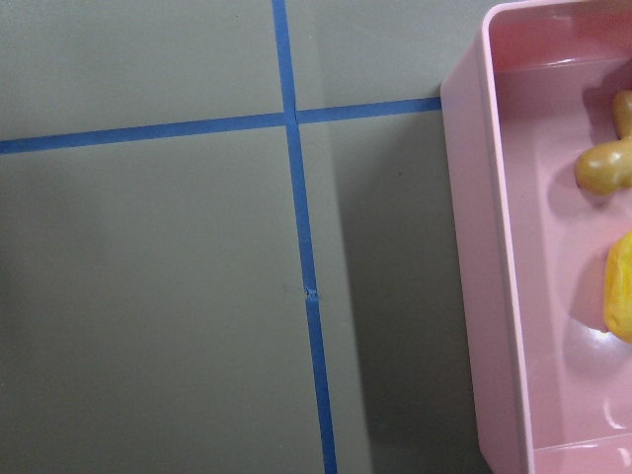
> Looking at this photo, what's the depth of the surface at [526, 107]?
It's 14.0 inches away.
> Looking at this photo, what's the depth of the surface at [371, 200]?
It's 14.1 inches away.
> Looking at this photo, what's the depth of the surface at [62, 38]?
It's 13.4 inches away.
